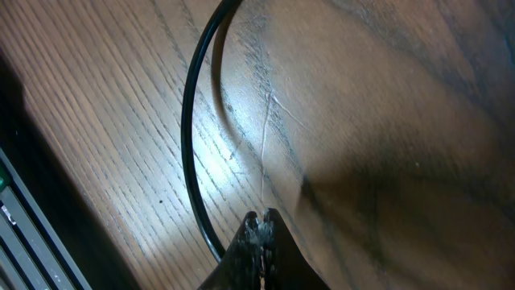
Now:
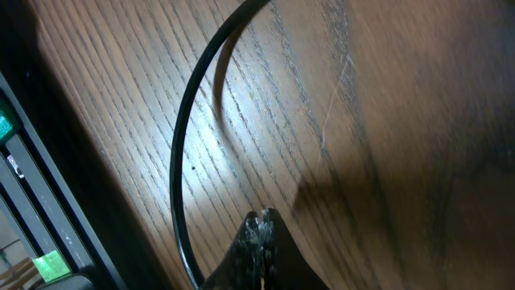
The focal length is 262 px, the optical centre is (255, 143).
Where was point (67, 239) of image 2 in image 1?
[56, 277]
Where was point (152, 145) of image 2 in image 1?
[125, 184]
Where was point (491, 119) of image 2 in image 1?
[396, 136]
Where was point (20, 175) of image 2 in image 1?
[13, 222]
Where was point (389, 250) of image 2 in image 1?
[335, 261]
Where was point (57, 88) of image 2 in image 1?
[42, 141]
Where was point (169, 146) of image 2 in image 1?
[139, 183]
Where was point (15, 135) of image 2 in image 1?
[6, 187]
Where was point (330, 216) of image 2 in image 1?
hidden
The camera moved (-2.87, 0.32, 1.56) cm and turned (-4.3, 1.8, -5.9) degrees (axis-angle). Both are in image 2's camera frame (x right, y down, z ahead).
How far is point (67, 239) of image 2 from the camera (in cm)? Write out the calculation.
Match in image 1: (56, 277)
Lens distortion: small
Corrected for the turn = (56, 277) rotated by (4.3, -1.8, 5.9) degrees = (38, 235)
Disparity in x = 38 - 67 = -29 px
Pixels from centre = 38 - 255 = -217 px
Depth = (focal length * move right - pixels from centre * move ahead) / disparity = (262 * (-2.87) - (-217) * 1.56) / (-29) = (-751.94 - (-338.52)) / (-29) = -413.42 / (-29) = 14.3 cm
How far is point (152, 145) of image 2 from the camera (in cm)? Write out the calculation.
Match in image 1: (125, 184)
Lens distortion: small
Corrected for the turn = (125, 184) rotated by (4.3, -1.8, 5.9) degrees = (113, 151)
Disparity in x = 113 - 152 = -39 px
Pixels from centre = 113 - 255 = -142 px
Depth = (focal length * move right - pixels from centre * move ahead) / disparity = (262 * (-2.87) - (-142) * 1.56) / (-39) = (-751.94 - (-221.52)) / (-39) = -530.42 / (-39) = 13.6 cm
